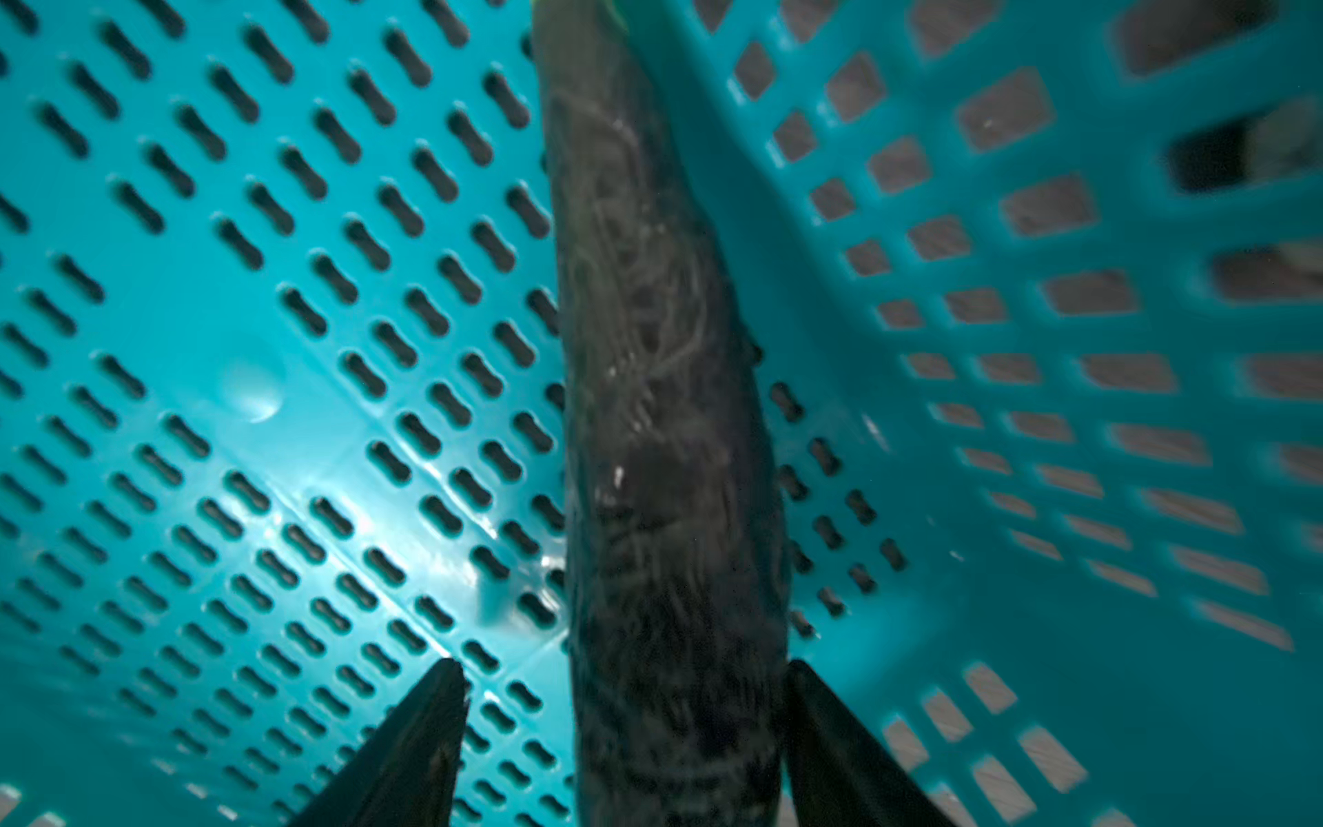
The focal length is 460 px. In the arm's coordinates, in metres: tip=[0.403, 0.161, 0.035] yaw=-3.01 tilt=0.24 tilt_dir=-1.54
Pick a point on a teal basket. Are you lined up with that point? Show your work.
Teal basket: pixel (214, 287)
Going straight down, the gripper lands at: (638, 626)
Gap right in the image ~ -0.082 m
Gap up in the image ~ 0.073 m
Image right, in the arm's axes = (cos(yaw), sin(yaw)) = (cos(-3.01), sin(-3.01)) = (-0.991, -0.131)
Image up, in the arm's axes = (-sin(yaw), cos(yaw)) = (0.131, -0.991)
Move = gap right * image right + gap up * image up = -0.082 * (-0.991, -0.131) + 0.073 * (0.131, -0.991) = (0.091, -0.062) m
Goal = tip + move = (0.403, 0.161) + (0.091, -0.062) = (0.494, 0.099) m
Length of the move = sqrt(0.091**2 + (-0.062)**2) = 0.110 m
Lined up (within 0.02 m)? 0.110 >= 0.02, so no
